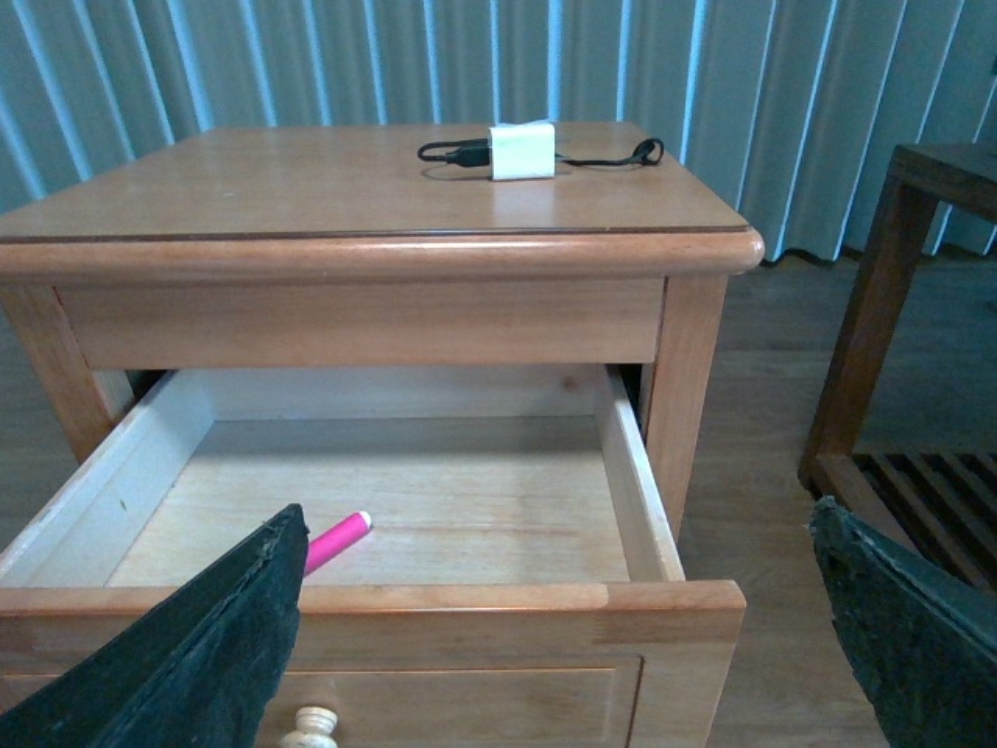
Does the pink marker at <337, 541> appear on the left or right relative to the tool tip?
Left, no doubt.
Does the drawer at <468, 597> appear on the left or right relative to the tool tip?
Left, no doubt.
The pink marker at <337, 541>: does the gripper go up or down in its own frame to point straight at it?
The gripper should go down.
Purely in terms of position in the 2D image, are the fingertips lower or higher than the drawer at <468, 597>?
The fingertips are higher in the 2D image.
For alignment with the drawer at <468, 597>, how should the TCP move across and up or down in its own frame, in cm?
It's 2.1 cm left and 13.0 cm down.
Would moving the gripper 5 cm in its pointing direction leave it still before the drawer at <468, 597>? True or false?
True
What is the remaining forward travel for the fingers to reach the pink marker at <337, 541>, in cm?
Still 23.8 cm.
